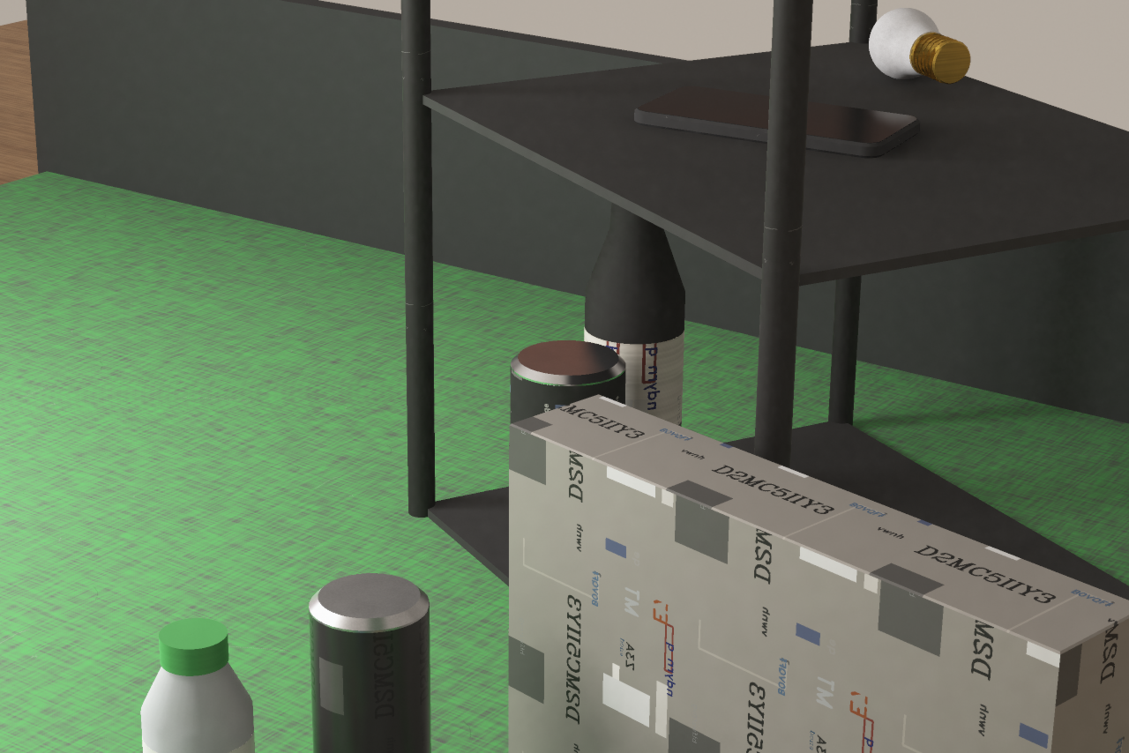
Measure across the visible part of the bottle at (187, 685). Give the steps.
Real span ~ 3.9 cm
Endpoints: (152, 685), (242, 685)
Span in the image = 242 - 152 = 90 px
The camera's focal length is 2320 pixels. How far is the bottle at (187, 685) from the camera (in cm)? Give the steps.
Depth = focal length * real span / span in the image = 2320 * 3.9 / 90 = 100.5 cm
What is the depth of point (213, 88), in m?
1.988
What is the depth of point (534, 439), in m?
1.040
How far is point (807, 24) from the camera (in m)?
0.978
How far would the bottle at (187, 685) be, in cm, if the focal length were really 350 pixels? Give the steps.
Depth = focal length * real span / span in the image = 350 * 3.9 / 90 = 15.2 cm
